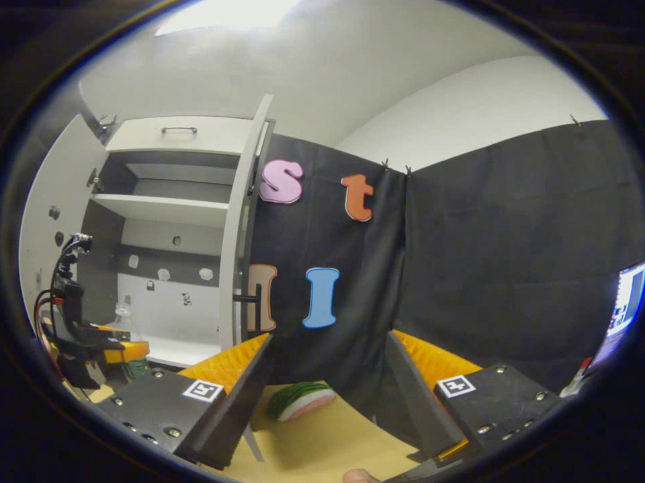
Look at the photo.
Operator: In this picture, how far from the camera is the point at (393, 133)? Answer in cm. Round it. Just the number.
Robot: 119
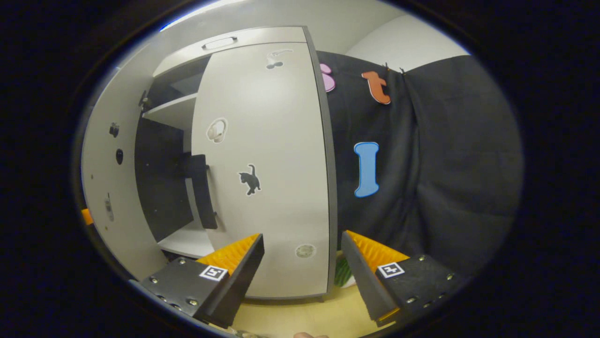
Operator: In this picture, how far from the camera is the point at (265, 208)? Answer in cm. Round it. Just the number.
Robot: 25
